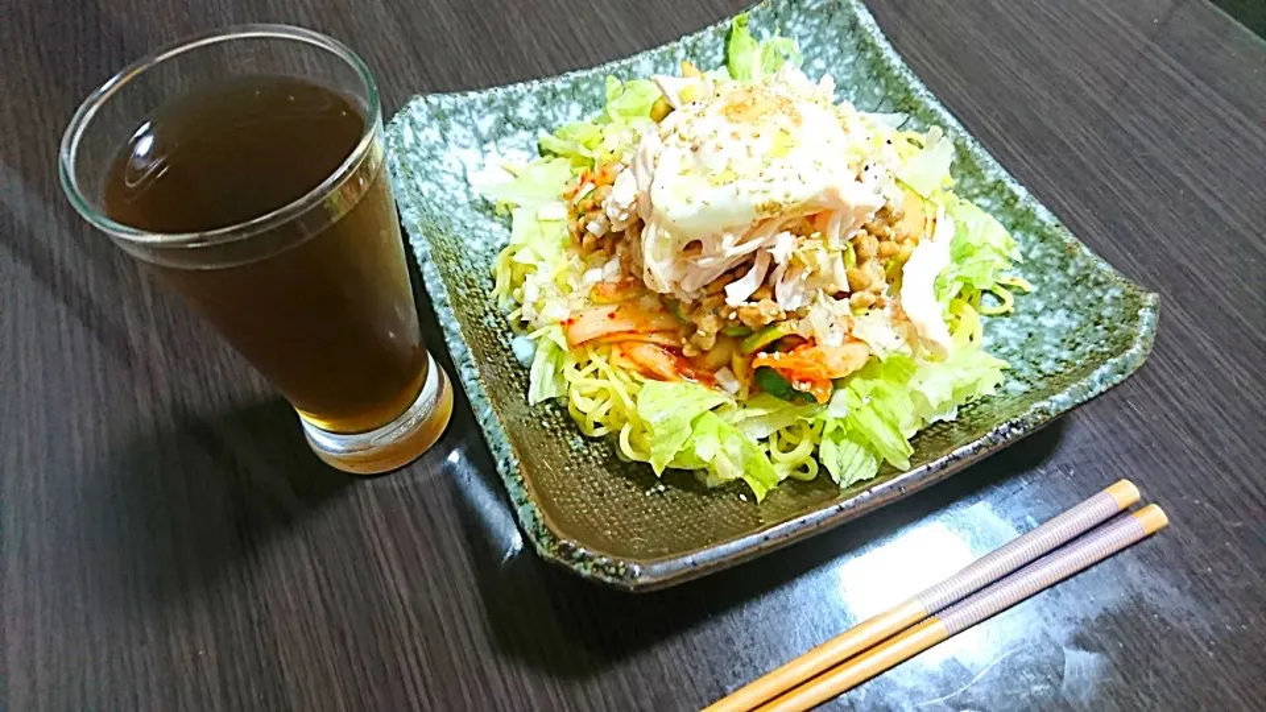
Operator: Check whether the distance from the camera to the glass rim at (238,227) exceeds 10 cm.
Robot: yep
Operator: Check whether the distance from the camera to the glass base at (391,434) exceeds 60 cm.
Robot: nope
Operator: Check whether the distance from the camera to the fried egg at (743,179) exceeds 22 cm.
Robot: yep
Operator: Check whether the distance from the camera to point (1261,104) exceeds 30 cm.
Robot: yep
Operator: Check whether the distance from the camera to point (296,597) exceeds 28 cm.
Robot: yep
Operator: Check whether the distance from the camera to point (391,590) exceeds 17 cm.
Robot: yep
